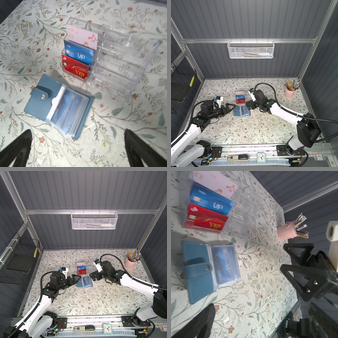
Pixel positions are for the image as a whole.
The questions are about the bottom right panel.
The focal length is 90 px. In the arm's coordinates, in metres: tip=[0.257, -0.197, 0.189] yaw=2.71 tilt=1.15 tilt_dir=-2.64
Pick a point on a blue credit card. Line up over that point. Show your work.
Blue credit card: at (223, 264)
Going straight down, the gripper lands at: (199, 301)
Error right in the picture ≈ 0.045 m
Error up in the picture ≈ 0.076 m
Picture right, in the arm's axes = (cos(yaw), sin(yaw)) = (cos(2.71), sin(2.71)) = (-0.908, 0.418)
Picture up, in the arm's axes = (-sin(yaw), cos(yaw)) = (-0.418, -0.908)
Move = error right × picture right + error up × picture up = 0.045 × (-0.908, 0.418) + 0.076 × (-0.418, -0.908) = (-0.073, -0.050) m
New position = tip + move = (0.257, -0.197) + (-0.073, -0.050) = (0.184, -0.247) m
Distance to move = √((-0.073)² + (-0.050)²) = 0.088 m
Already lined up (within 0.02 m)? 0.088 ≥ 0.02, so no
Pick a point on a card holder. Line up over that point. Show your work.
Card holder: at (196, 270)
Going straight down, the gripper lands at: (199, 301)
Error right in the picture ≈ -0.021 m
Error up in the picture ≈ 0.048 m
Picture right, in the arm's axes = (cos(yaw), sin(yaw)) = (cos(2.71), sin(2.71)) = (-0.908, 0.418)
Picture up, in the arm's axes = (-sin(yaw), cos(yaw)) = (-0.418, -0.908)
Move = error right × picture right + error up × picture up = -0.021 × (-0.908, 0.418) + 0.048 × (-0.418, -0.908) = (-0.001, -0.052) m
New position = tip + move = (0.257, -0.197) + (-0.001, -0.052) = (0.256, -0.249) m
Distance to move = √((-0.001)² + (-0.052)²) = 0.052 m
Already lined up (within 0.02 m)? 0.052 ≥ 0.02, so no
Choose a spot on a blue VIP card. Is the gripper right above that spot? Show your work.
Blue VIP card: at (211, 199)
Going straight down, the gripper lands at: (199, 301)
Error right in the picture ≈ -0.027 m (measured in the arm's xy plane; from this camera angle, the point appears right of the landing spot)
Error up in the picture ≈ 0.188 m
Picture right, in the arm's axes = (cos(yaw), sin(yaw)) = (cos(2.71), sin(2.71)) = (-0.908, 0.418)
Picture up, in the arm's axes = (-sin(yaw), cos(yaw)) = (-0.418, -0.908)
Move = error right × picture right + error up × picture up = -0.027 × (-0.908, 0.418) + 0.188 × (-0.418, -0.908) = (-0.054, -0.182) m
New position = tip + move = (0.257, -0.197) + (-0.054, -0.182) = (0.203, -0.379) m
Distance to move = √((-0.054)² + (-0.182)²) = 0.190 m
Lined up (within 0.02 m)? 0.190 ≥ 0.02, so no
